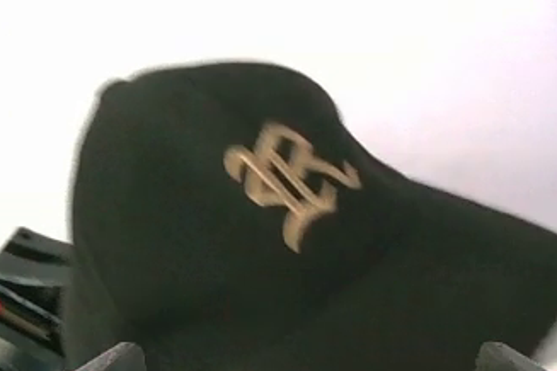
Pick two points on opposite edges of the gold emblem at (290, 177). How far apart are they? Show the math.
True size ≈ 4.5 cm
Edges: (255, 142), (329, 215)
Apparent size = sqrt((329 - 255)^2 + (215 - 142)^2) = 104 px
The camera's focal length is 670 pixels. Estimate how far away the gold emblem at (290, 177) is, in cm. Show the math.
Depth = focal length * true size / apparent size = 670 * 4.5 / 104 = 29.0 cm
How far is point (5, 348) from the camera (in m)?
0.411
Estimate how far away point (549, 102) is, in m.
0.740
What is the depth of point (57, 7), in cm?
60.9
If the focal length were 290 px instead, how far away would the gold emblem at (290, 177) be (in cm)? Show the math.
Depth = focal length * true size / apparent size = 290 * 4.5 / 104 = 12.5 cm
